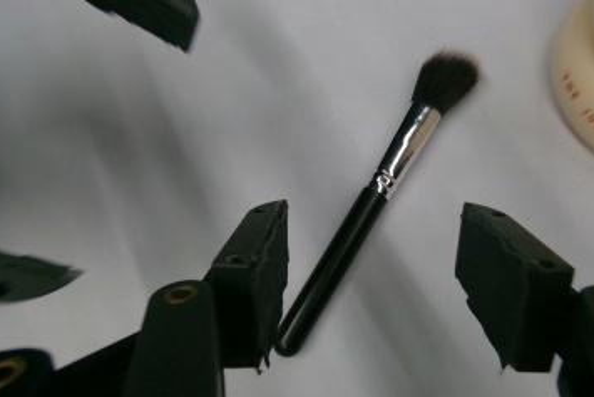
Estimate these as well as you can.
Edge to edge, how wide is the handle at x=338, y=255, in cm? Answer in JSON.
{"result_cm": 1.1}
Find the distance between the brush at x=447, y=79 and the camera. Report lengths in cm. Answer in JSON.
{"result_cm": 16.5}
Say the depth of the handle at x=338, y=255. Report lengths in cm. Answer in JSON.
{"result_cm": 14.8}
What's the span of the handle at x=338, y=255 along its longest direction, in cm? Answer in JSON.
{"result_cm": 7.5}
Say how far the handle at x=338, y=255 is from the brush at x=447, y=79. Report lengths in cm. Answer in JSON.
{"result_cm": 9.3}
